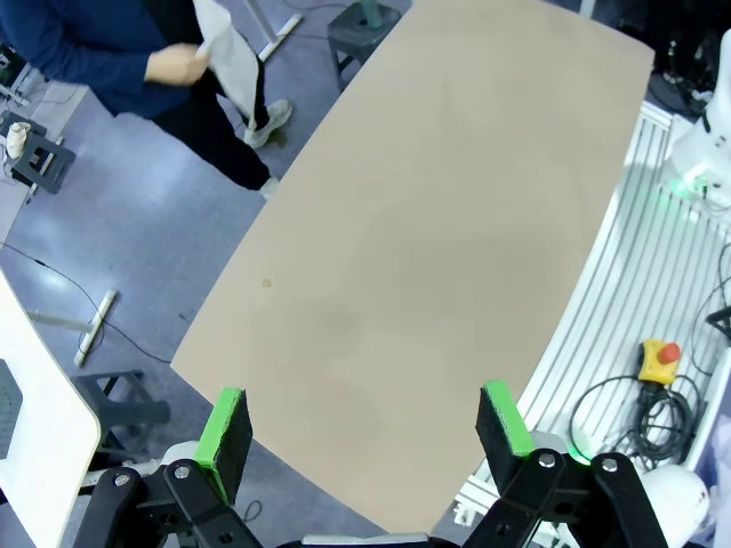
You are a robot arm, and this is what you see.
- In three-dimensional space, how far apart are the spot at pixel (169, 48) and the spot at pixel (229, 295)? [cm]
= 62.4
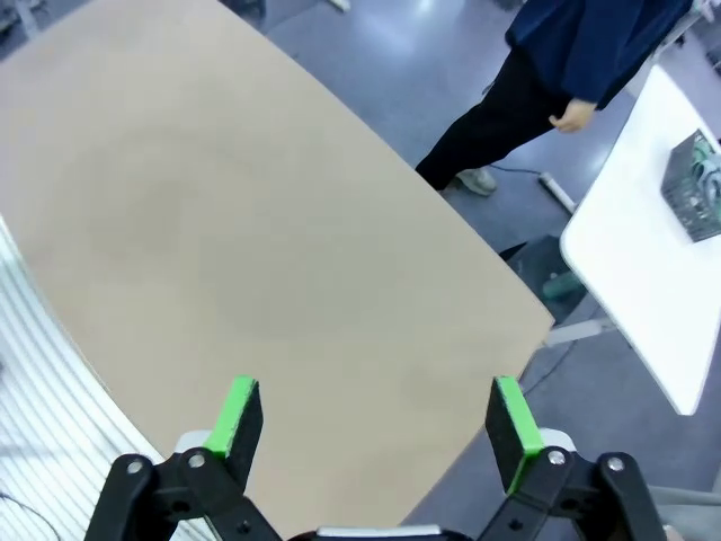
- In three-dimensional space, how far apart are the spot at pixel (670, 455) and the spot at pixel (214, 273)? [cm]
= 258.6
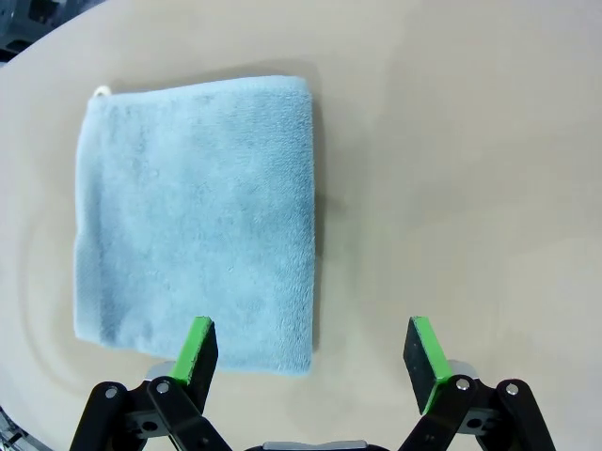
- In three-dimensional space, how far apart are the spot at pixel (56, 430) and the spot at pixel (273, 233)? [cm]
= 53.4
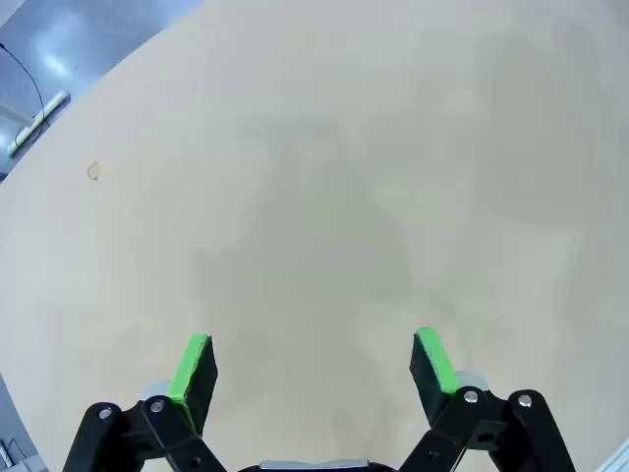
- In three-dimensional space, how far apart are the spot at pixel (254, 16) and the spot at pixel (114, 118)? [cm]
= 16.7
